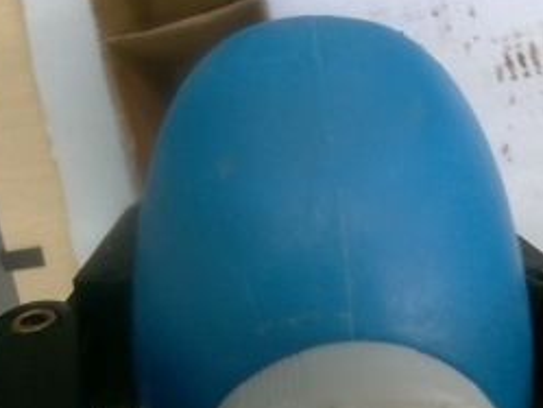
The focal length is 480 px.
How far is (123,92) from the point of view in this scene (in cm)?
28.4

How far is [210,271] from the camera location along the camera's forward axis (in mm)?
65

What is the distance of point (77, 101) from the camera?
446mm

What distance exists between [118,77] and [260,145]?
0.791ft

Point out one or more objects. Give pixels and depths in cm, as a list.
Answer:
- bottle (326, 206): 6.5 cm

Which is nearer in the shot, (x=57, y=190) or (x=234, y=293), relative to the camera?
(x=234, y=293)

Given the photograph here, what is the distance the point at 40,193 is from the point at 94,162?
0.070 metres

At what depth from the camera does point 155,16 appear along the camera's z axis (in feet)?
1.372

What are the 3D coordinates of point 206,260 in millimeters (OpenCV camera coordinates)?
(-9, 8, 66)

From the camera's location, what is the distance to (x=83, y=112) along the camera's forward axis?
1.468ft

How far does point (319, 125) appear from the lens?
69mm

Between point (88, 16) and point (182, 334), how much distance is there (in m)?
0.448

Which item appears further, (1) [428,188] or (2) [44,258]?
(2) [44,258]

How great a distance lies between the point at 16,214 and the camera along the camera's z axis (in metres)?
0.475

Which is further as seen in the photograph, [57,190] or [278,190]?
[57,190]

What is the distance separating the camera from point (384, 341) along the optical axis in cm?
6.0

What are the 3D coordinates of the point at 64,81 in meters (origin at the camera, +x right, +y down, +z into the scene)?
(-0.199, -0.117, 0.444)

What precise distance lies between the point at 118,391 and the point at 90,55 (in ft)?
1.407
